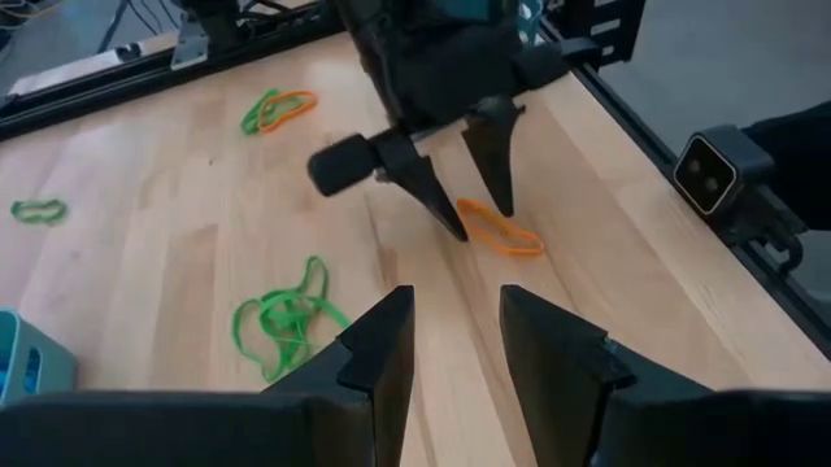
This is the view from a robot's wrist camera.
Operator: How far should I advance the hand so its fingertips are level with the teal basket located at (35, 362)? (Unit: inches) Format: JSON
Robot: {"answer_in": 5.5}
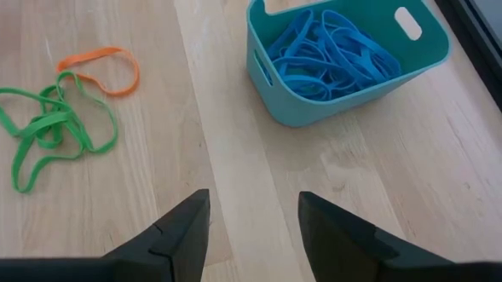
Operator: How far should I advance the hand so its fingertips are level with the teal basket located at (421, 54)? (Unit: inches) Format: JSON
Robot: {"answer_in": 6.2}
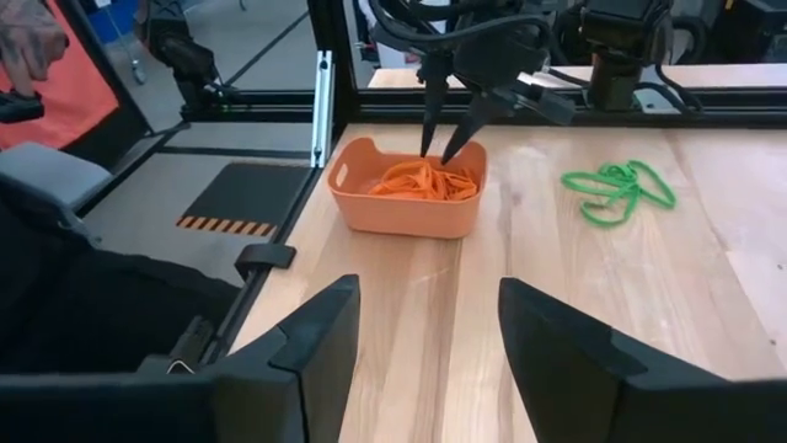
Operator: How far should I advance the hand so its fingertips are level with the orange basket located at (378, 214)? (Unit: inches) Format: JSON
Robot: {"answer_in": 10.6}
